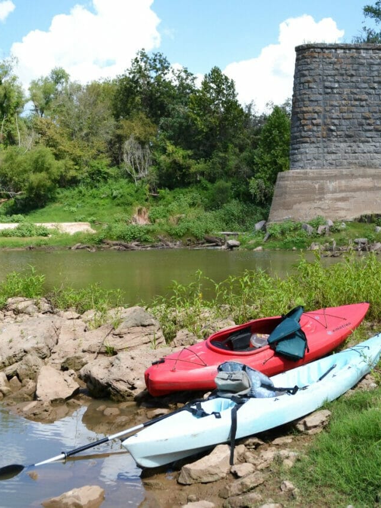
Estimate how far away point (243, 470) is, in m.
4.14
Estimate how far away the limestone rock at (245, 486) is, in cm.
394.3
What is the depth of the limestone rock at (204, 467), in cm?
419.1
